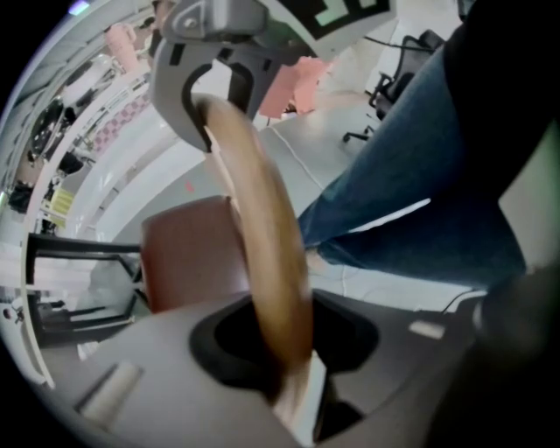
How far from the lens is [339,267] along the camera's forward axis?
0.716 metres

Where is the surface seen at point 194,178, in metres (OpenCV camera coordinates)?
(-0.606, -0.324, 0.802)

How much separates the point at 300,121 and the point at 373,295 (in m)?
1.459

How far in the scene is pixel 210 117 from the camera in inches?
3.10

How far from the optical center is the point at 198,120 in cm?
8.3

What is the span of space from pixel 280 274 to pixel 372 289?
36.69 inches

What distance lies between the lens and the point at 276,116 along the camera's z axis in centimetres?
101.4

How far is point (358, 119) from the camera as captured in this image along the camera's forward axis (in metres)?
1.074

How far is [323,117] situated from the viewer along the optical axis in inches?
40.17

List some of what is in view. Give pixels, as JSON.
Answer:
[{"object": "rail", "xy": [262, 245]}]

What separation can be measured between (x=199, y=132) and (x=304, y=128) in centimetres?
117.4

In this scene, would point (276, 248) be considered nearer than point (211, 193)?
Yes

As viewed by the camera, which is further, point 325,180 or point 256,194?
point 325,180

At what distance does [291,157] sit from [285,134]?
0.255 metres

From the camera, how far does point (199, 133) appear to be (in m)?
0.090

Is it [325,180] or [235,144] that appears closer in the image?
[235,144]

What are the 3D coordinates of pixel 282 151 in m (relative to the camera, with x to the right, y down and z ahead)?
(0.009, -0.525, 0.884)

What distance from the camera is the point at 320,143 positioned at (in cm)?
93.1
